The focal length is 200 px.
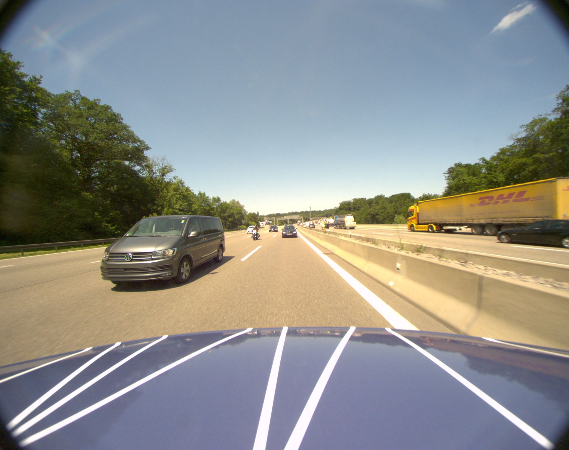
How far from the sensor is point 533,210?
549 inches

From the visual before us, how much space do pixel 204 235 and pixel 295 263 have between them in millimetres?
3843

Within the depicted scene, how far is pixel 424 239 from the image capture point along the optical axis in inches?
684

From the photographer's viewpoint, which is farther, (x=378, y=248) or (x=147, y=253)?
(x=378, y=248)

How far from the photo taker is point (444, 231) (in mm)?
22192

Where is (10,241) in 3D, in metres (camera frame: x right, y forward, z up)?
(-30.64, 22.27, -1.55)

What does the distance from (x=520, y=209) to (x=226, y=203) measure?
76.0 metres

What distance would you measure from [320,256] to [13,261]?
18.4m

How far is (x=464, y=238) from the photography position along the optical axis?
1700 cm

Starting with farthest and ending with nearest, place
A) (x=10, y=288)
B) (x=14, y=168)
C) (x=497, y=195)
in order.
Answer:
(x=14, y=168)
(x=497, y=195)
(x=10, y=288)

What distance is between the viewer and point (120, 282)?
4810 millimetres

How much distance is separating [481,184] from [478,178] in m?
2.22

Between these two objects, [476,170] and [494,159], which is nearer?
[476,170]

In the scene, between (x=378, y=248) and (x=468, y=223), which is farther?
(x=468, y=223)

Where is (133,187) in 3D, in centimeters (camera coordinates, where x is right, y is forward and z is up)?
(-2961, 3882, 773)

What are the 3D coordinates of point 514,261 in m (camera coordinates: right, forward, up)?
(8.70, 7.58, -1.30)

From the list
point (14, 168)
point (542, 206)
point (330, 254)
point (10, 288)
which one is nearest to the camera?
point (10, 288)

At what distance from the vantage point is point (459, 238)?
54.4ft

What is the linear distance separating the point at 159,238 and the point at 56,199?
34.5 meters

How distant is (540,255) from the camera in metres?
8.70

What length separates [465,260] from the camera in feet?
26.7

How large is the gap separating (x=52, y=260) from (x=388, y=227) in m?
52.1

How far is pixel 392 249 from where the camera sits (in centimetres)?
730
